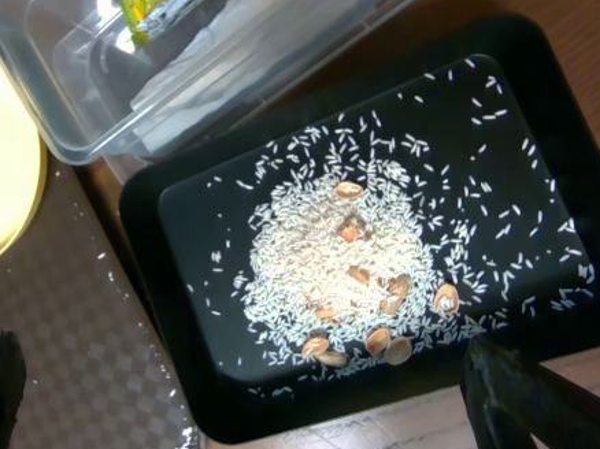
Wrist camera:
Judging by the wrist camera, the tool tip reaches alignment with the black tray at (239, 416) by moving down.
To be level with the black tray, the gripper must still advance 14.8 centimetres.
